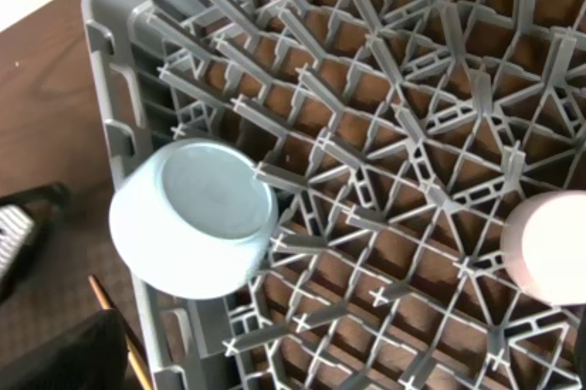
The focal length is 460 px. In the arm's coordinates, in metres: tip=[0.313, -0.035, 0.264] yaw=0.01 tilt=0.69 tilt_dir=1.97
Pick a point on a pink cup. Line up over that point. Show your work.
Pink cup: at (572, 246)
Spot straight below the gripper: (461, 295)
Gap right in the image ≈ 0.065 m
Gap up in the image ≈ 0.030 m
Image right, in the arm's axes = (cos(yaw), sin(yaw)) = (cos(0.01), sin(0.01)) = (1.000, 0.010)
Image up, in the arm's axes = (-sin(yaw), cos(yaw)) = (-0.010, 1.000)
Move = gap right × image right + gap up × image up = 0.065 × (1.000, 0.010) + 0.030 × (-0.010, 1.000) = (0.065, 0.031) m
Goal = tip + move = (0.313, -0.035) + (0.065, 0.031) = (0.378, -0.004) m
Distance to move = √(0.065² + 0.031²) = 0.072 m
Lined up before the move (within 0.02 m)? 0.072 ≥ 0.02, so no
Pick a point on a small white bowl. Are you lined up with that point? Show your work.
Small white bowl: at (192, 216)
Spot straight below the gripper: (461, 295)
Gap right in the image ≈ -0.154 m
Gap up in the image ≈ 0.049 m
Image right, in the arm's axes = (cos(yaw), sin(yaw)) = (cos(0.01), sin(0.01)) = (1.000, 0.010)
Image up, in the arm's axes = (-sin(yaw), cos(yaw)) = (-0.010, 1.000)
Move = gap right × image right + gap up × image up = -0.154 × (1.000, 0.010) + 0.049 × (-0.010, 1.000) = (-0.154, 0.047) m
Goal = tip + move = (0.313, -0.035) + (-0.154, 0.047) = (0.159, 0.012) m
Distance to move = √((-0.154)² + 0.047²) = 0.161 m
Lined up (within 0.02 m)? 0.161 ≥ 0.02, so no
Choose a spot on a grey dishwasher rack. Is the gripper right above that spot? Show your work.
Grey dishwasher rack: at (105, 68)
Spot straight below the gripper: (461, 295)
Gap right in the image ≈ -0.267 m
Gap up in the image ≈ 0.174 m
Image right, in the arm's axes = (cos(yaw), sin(yaw)) = (cos(0.01), sin(0.01)) = (1.000, 0.010)
Image up, in the arm's axes = (-sin(yaw), cos(yaw)) = (-0.010, 1.000)
Move = gap right × image right + gap up × image up = -0.267 × (1.000, 0.010) + 0.174 × (-0.010, 1.000) = (-0.269, 0.171) m
Goal = tip + move = (0.313, -0.035) + (-0.269, 0.171) = (0.044, 0.136) m
Distance to move = √((-0.269)² + 0.171²) = 0.319 m
Lined up (within 0.02 m)? 0.319 ≥ 0.02, so no
